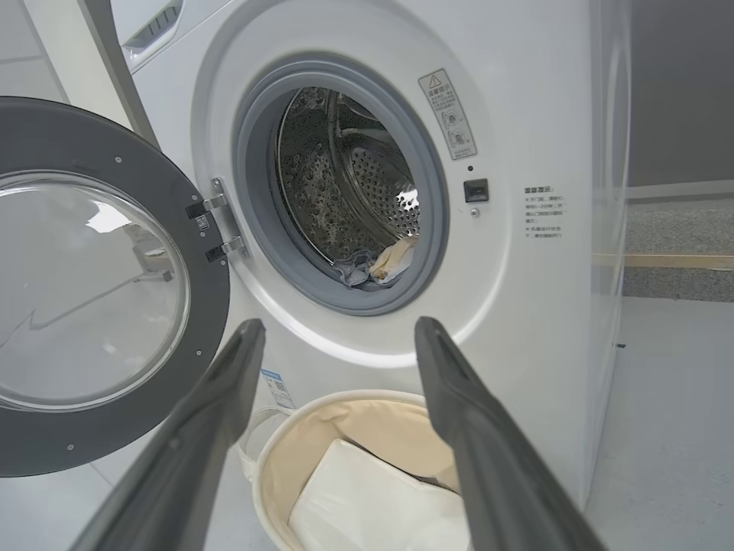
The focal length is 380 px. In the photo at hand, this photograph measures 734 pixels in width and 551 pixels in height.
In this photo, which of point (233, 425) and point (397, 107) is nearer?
point (233, 425)

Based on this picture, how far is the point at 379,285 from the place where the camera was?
1.920 ft

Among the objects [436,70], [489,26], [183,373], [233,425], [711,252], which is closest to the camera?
[233,425]

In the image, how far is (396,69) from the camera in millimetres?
353

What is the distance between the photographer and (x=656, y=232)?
3.016ft

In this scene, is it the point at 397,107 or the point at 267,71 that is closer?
the point at 397,107

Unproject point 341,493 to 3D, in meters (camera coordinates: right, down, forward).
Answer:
(-0.036, 0.303, 0.517)

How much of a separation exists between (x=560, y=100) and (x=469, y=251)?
0.537 feet

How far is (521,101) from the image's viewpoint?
30.2 cm

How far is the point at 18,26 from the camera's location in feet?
4.691

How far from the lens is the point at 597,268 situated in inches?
14.08

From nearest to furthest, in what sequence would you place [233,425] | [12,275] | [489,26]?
[233,425]
[489,26]
[12,275]

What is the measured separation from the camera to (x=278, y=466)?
0.491 m

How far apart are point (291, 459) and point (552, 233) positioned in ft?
1.419

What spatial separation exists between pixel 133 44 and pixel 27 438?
0.552 meters

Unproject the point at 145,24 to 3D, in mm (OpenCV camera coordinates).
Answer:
(-303, -346, 480)

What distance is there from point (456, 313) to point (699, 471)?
17.72 inches

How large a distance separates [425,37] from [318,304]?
15.44 inches

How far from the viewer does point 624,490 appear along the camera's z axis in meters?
0.547

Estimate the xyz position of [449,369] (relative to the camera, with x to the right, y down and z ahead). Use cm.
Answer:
(1.8, 2.1, 8.5)

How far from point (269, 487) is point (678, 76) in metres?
1.251

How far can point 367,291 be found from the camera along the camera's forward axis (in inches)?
22.62
